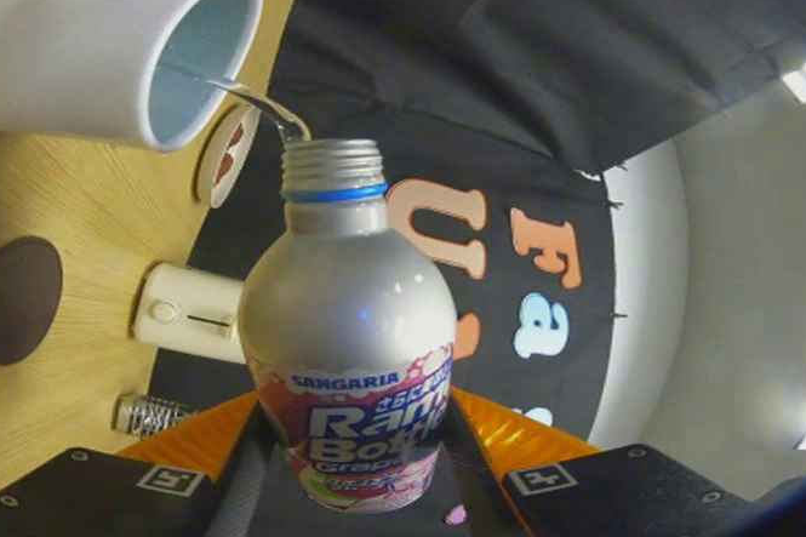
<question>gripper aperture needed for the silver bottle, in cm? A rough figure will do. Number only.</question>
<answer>6</answer>
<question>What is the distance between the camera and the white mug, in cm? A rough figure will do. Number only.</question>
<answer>6</answer>
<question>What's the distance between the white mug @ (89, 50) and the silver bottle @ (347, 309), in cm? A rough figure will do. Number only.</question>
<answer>9</answer>
